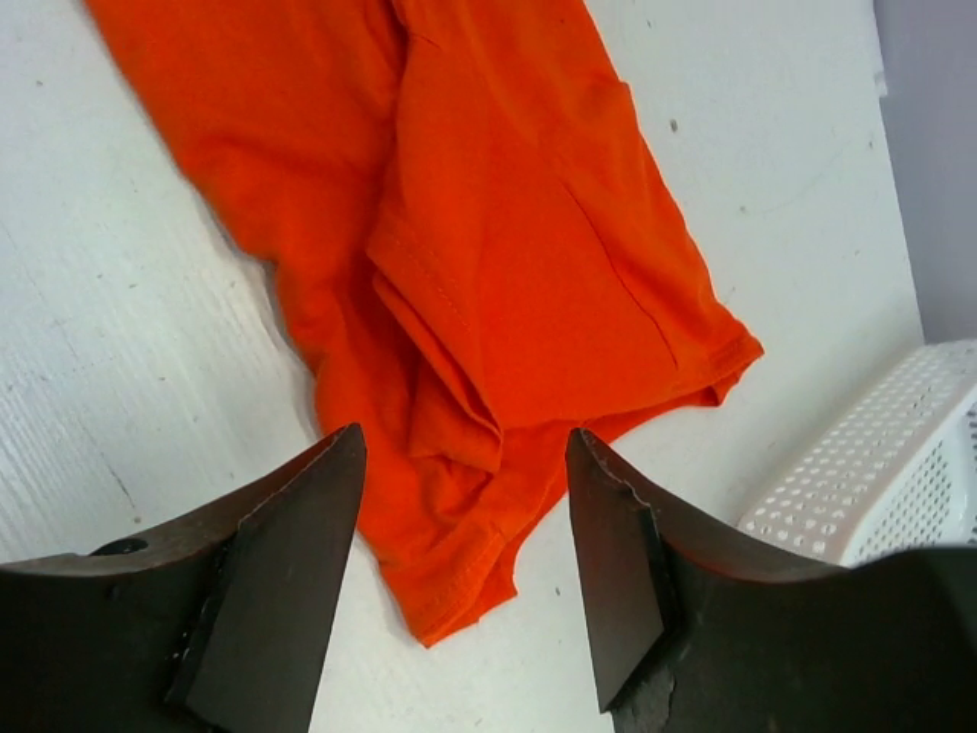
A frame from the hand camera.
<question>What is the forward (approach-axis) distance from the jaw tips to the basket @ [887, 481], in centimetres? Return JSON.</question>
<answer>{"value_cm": 7.8}</answer>
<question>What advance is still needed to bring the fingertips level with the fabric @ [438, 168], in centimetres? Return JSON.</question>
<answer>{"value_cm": 12.3}</answer>
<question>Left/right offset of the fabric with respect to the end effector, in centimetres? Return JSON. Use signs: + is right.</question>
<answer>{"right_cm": -1.4}</answer>
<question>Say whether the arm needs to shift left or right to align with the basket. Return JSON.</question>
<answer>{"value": "right"}</answer>
